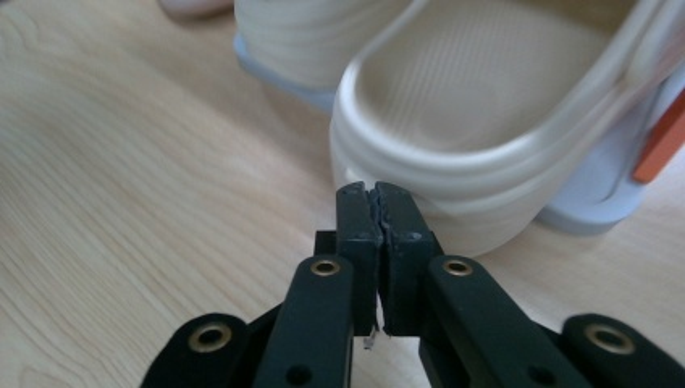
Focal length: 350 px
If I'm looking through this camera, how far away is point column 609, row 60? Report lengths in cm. 11.6 cm
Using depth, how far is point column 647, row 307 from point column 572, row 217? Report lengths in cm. 4.2 cm
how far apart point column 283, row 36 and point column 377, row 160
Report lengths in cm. 9.2 cm
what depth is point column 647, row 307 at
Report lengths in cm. 13.4 cm
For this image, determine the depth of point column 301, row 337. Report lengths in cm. 5.5 cm
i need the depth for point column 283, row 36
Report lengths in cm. 16.7 cm
